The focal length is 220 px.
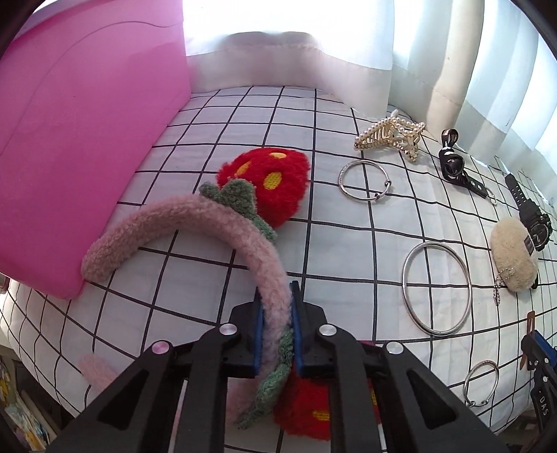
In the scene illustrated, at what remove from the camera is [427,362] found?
0.327ft

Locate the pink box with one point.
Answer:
(81,137)

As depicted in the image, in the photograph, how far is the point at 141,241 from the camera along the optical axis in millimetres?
139

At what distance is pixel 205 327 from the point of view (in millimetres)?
116

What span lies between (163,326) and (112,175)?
13.3 centimetres

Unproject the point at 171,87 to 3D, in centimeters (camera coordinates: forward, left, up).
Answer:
(20.2, 12.7, 16.7)

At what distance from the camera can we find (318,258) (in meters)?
0.14

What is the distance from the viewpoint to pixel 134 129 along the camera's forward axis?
16.1 cm

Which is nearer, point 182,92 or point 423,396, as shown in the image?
point 423,396

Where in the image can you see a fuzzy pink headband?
[177, 222]

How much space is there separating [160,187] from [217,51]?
0.726 ft

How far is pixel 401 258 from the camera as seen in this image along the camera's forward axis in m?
0.14

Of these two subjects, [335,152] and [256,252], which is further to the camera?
[335,152]

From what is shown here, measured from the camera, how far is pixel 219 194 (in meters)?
0.12

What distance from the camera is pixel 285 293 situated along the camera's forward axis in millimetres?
102

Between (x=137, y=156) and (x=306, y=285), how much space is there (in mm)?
196

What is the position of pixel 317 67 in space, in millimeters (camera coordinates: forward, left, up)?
(242, -54, 220)

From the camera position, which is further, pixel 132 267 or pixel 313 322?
pixel 132 267
